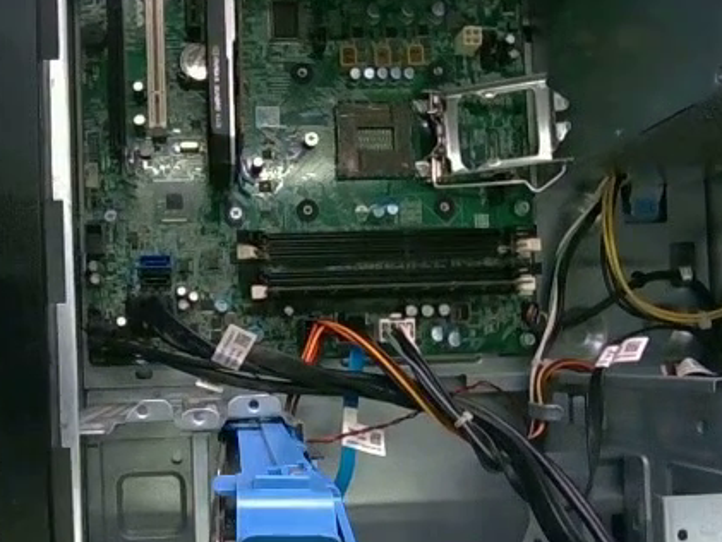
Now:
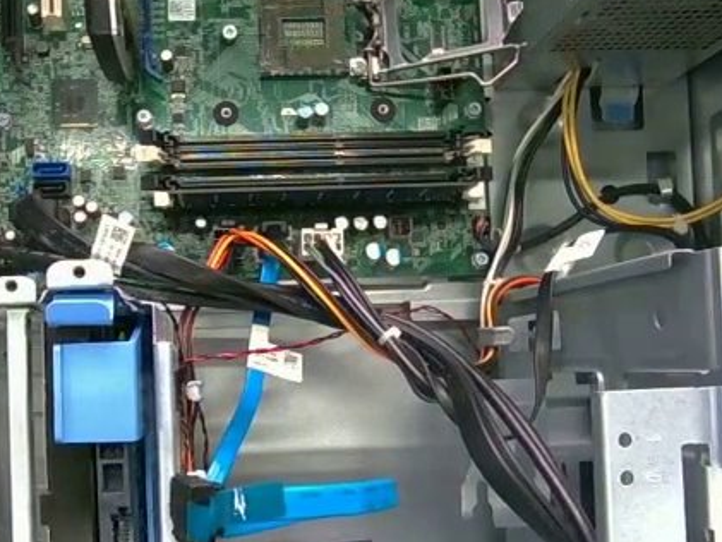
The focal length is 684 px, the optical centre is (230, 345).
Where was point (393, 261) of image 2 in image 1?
[454, 342]
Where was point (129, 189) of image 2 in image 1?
[223, 277]
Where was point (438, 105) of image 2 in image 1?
[492, 203]
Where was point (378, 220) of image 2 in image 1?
[442, 308]
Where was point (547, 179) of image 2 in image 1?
[585, 266]
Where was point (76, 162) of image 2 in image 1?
[176, 253]
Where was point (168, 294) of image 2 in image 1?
[275, 385]
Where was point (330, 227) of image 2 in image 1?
[403, 316]
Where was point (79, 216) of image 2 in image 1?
[182, 304]
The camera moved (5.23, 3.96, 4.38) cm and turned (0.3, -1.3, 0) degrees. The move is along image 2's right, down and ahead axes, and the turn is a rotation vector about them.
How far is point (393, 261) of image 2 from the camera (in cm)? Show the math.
Match in image 1: (454, 342)
Lens distortion: small
Without the rotation = (454, 342) rotated by (-0.3, 1.3, 0) degrees = (471, 346)
Parallax in y = 346 - 261 = 85 px
Pixels from centre = 346 - 345 = 1 px
Depth = (focal length * move down - pixels from centre * move ahead) / parallax = (684 * 3.96 - 1 * 4.38) / 85 = (2708.64 - 4.38) / 85 = 2704.26 / 85 = 31.8 cm
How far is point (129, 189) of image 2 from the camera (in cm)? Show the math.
Match in image 1: (223, 277)
Lens distortion: small
Without the rotation = (223, 277) rotated by (-0.3, 1.3, 0) degrees = (239, 281)
Parallax in x = 239 - 129 = 110 px
Pixels from centre = 239 - 230 = 9 px
Depth = (focal length * move right - pixels from centre * move ahead) / parallax = (684 * 5.23 - 9 * 4.38) / 110 = (3577.32 - 39.42) / 110 = 3537.9 / 110 = 32.2 cm
